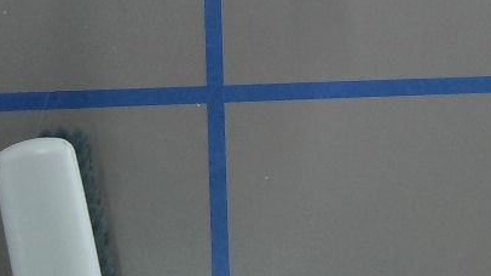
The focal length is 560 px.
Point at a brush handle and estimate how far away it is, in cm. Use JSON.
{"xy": [53, 260], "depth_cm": 25.3}
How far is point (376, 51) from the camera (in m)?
0.324
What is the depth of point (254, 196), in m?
0.315
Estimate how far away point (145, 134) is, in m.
0.311
